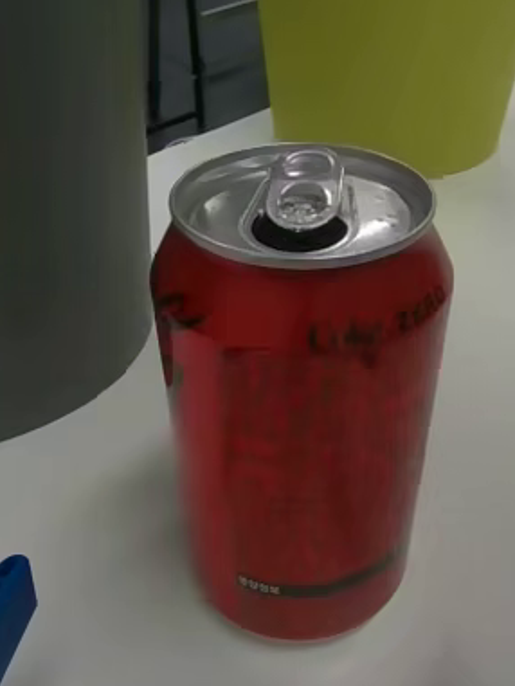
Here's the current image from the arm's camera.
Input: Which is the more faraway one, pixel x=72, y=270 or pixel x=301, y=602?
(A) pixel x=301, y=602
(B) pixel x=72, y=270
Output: B
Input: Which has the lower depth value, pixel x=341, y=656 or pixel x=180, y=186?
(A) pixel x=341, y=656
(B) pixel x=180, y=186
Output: B
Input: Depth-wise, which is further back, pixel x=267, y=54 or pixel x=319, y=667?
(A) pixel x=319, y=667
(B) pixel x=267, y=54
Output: B
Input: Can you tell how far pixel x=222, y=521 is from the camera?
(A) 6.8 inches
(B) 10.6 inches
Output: A
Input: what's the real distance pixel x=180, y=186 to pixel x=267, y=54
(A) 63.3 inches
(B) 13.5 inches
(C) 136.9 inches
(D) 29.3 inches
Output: B
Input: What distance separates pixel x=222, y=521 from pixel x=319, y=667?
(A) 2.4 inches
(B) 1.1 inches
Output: A
